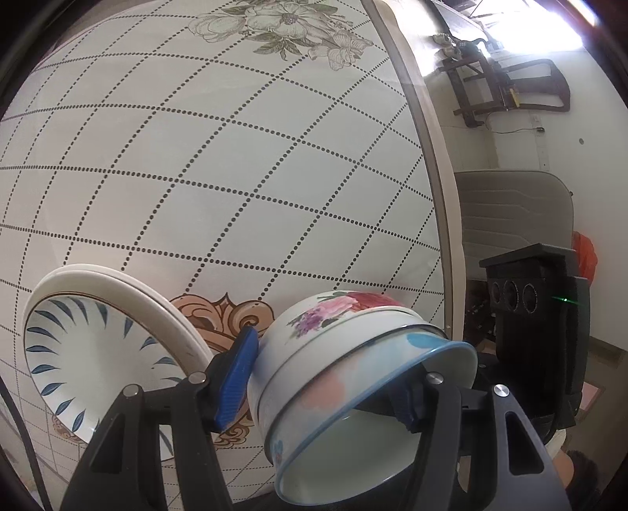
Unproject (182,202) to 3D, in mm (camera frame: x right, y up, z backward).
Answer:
(-100, 49, -156)

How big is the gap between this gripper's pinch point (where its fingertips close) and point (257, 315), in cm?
8.7

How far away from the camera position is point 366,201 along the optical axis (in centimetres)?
22.3

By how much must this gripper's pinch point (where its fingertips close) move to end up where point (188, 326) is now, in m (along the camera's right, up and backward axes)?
(-0.085, -0.005, -0.012)

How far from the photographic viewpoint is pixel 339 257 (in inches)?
8.78

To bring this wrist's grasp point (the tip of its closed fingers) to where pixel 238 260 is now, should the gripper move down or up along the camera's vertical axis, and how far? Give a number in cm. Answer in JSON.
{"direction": "up", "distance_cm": 4.0}

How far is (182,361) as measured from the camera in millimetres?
137

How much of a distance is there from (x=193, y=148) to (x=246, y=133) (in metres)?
0.044

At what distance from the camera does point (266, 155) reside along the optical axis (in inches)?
6.91

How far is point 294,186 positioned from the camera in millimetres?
191

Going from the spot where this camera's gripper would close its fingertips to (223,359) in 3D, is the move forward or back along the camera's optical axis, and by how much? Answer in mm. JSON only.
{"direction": "back", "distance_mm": 39}

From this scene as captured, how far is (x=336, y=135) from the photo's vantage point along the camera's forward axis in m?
0.195

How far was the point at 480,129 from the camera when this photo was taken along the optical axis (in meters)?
1.334

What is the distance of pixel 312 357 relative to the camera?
0.296 feet

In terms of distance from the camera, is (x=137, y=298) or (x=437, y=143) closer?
(x=137, y=298)

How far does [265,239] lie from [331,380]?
13.6cm

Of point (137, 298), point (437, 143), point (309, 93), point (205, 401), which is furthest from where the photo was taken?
point (437, 143)

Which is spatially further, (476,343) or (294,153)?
(476,343)

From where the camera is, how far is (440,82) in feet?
3.727

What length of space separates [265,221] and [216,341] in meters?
0.110

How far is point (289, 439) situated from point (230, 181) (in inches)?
6.73

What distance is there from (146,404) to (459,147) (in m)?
1.830

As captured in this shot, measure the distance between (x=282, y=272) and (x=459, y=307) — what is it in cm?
29.8

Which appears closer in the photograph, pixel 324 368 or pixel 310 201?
pixel 324 368

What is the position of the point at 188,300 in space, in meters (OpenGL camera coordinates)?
(-0.102, -0.027, -0.173)

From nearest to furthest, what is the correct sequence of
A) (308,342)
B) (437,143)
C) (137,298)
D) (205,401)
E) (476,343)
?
(205,401) < (308,342) < (137,298) < (437,143) < (476,343)

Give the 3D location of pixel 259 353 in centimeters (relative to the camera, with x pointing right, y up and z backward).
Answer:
(-2.9, -4.4, -11.6)
